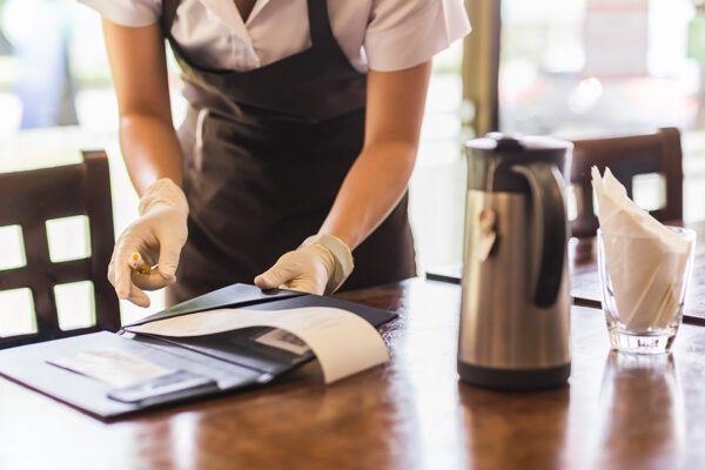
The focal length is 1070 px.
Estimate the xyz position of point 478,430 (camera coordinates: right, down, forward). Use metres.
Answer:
(0.11, 0.17, 0.93)

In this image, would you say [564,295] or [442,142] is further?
[442,142]

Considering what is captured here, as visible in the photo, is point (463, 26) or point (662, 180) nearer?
point (463, 26)

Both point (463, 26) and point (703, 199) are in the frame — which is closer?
point (463, 26)

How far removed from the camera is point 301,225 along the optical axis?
74.1 inches

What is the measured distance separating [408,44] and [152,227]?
0.55 metres

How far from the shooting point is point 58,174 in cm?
153

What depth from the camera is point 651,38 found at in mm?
4059

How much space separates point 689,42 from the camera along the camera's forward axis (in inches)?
160

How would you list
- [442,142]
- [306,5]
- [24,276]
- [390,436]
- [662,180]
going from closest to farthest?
[390,436] < [24,276] < [306,5] < [662,180] < [442,142]

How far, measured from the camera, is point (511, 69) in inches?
159

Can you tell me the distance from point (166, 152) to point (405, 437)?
38.3 inches

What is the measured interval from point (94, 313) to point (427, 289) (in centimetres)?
49

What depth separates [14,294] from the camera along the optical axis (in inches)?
130

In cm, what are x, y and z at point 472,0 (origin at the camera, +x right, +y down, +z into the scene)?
(44, -85, 388)

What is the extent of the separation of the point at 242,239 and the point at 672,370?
0.94m

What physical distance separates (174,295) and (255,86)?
410mm

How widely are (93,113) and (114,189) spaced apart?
26 cm

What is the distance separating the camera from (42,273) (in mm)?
1496

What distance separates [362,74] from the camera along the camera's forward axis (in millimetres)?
1899

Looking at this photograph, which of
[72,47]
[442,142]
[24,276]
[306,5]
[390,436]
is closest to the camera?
[390,436]

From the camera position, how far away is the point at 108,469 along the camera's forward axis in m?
0.84

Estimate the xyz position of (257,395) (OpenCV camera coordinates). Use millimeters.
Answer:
(-91, 154, 1022)
